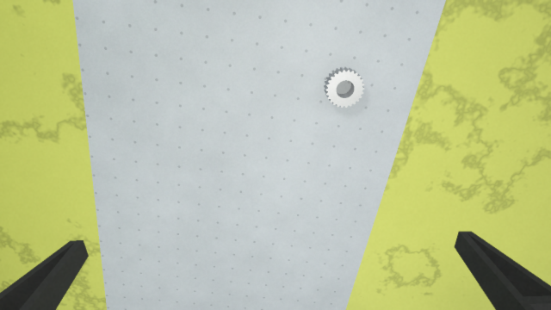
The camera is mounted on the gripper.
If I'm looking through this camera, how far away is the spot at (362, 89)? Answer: 213 millimeters
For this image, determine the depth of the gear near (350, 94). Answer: 217 millimeters
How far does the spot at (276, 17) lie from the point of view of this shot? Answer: 204 millimeters
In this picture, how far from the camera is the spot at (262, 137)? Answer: 238 millimeters
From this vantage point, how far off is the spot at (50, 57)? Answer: 213 millimeters
